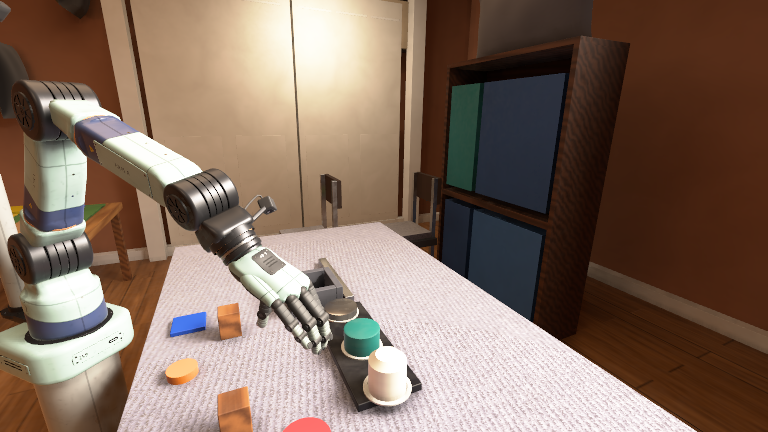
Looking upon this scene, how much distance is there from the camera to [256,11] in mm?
3099

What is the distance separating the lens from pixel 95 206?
2.507 metres

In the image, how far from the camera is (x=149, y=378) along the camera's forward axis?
741 millimetres

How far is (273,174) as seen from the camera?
3515 millimetres

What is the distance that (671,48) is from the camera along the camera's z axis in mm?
2365

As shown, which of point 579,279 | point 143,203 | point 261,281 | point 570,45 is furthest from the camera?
point 143,203

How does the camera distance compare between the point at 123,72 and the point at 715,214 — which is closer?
the point at 715,214

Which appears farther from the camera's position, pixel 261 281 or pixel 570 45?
pixel 570 45

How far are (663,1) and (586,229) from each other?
5.848ft

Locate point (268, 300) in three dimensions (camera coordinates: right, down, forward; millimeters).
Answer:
(-153, 112, 461)

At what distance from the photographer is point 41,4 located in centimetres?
262.2

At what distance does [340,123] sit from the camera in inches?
144.50

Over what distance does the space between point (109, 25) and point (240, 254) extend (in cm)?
322.5

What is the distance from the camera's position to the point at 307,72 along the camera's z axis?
3406 millimetres

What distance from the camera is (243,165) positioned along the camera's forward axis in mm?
3376

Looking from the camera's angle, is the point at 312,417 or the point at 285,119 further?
the point at 285,119

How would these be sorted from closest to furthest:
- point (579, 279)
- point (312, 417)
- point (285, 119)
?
point (312, 417) → point (579, 279) → point (285, 119)

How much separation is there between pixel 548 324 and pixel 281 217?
268.4 cm

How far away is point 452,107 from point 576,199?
108.3 centimetres

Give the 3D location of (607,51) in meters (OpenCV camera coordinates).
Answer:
(1.066, -0.784, 1.659)

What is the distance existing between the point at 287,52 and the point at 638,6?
2.859m

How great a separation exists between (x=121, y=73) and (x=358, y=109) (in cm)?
204.1

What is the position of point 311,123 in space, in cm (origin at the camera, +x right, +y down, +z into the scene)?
(-73.9, -94.3, 354.6)
